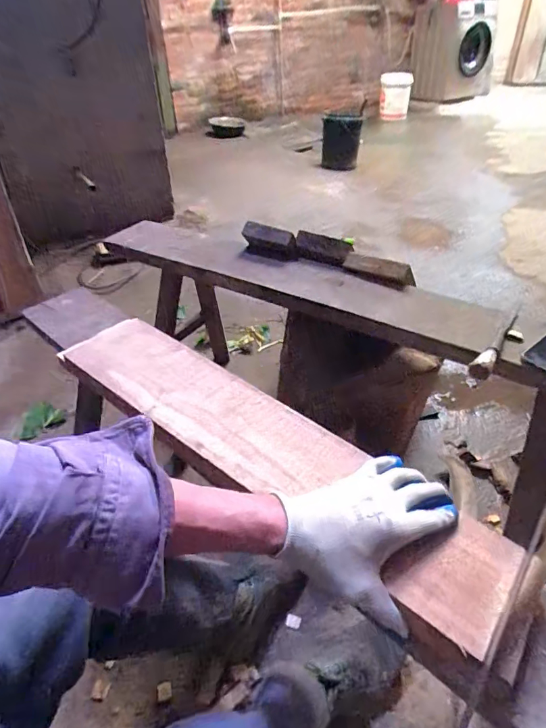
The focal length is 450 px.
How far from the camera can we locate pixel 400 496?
1.422ft

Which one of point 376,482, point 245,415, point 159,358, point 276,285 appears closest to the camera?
point 376,482

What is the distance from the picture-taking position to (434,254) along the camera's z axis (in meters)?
2.324

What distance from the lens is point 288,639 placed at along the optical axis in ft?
2.690

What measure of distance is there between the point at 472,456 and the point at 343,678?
0.682 meters

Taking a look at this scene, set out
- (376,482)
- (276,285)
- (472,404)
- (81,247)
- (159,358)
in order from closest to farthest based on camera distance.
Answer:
(376,482) → (159,358) → (276,285) → (472,404) → (81,247)

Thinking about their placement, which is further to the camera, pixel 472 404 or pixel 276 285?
pixel 472 404

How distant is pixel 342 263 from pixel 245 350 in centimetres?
65.6

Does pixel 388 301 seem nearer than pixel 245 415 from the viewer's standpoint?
No

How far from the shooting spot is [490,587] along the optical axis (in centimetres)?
39.1

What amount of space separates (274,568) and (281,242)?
67.9 centimetres

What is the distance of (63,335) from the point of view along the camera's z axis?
0.807m

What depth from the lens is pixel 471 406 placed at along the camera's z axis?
132.8 cm

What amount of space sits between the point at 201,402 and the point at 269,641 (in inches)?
20.21

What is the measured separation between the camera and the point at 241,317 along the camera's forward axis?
1.668 metres

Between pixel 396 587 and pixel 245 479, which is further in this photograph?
pixel 245 479

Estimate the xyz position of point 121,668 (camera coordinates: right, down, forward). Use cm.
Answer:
(-26.7, 53.6, 78.6)

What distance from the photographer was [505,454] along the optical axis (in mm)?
1145

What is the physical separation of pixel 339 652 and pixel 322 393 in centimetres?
48.7

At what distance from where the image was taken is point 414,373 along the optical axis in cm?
91.2

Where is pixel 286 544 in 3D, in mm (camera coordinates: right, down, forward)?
(12, 152, 376)

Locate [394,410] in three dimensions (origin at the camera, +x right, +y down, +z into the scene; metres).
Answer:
(0.264, 0.102, 0.973)

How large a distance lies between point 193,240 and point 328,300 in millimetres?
405
